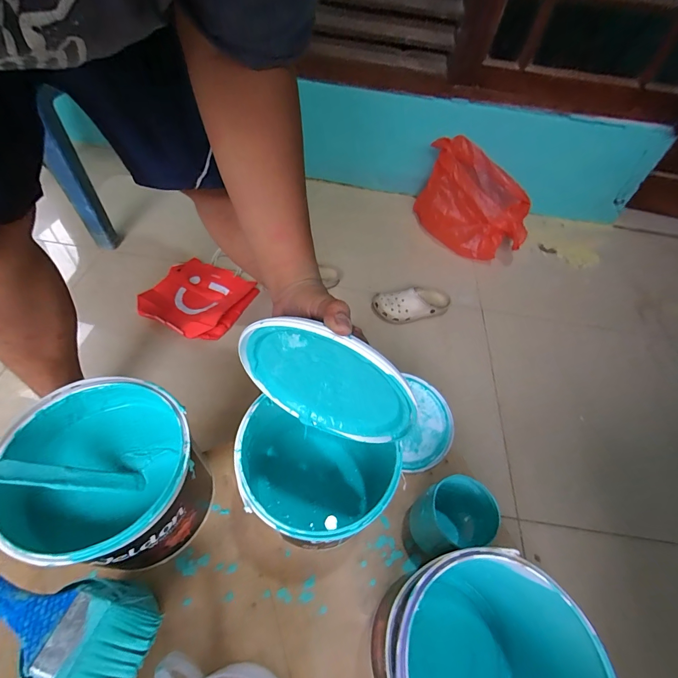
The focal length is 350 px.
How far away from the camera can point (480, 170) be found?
116.3 centimetres

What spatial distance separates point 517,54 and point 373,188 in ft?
1.84

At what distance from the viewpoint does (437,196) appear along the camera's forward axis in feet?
3.67

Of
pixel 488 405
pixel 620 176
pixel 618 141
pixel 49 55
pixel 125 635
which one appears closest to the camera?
pixel 49 55

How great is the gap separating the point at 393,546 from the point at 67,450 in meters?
0.43

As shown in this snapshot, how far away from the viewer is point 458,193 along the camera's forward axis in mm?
1082

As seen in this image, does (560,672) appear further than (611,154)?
No

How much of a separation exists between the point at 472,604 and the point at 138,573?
0.43 metres

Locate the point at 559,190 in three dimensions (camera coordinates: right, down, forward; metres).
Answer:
(0.822, -0.551, 1.296)

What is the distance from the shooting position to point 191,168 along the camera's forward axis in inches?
20.11

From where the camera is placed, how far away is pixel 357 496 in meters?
0.50

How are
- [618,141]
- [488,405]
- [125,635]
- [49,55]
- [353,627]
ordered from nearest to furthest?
[49,55]
[125,635]
[353,627]
[488,405]
[618,141]

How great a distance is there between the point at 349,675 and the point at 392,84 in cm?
135.8

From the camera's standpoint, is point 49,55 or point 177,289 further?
point 177,289

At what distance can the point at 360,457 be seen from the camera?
53.9 cm

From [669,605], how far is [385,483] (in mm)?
801

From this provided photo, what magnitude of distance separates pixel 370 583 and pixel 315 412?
10.27 inches

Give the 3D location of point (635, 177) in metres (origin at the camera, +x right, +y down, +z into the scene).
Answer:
(0.981, -0.532, 1.150)

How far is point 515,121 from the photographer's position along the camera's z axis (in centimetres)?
130.3

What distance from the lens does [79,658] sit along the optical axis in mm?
299

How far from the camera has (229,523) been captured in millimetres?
491

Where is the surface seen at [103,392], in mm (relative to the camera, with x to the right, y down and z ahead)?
(-280, 64, 414)
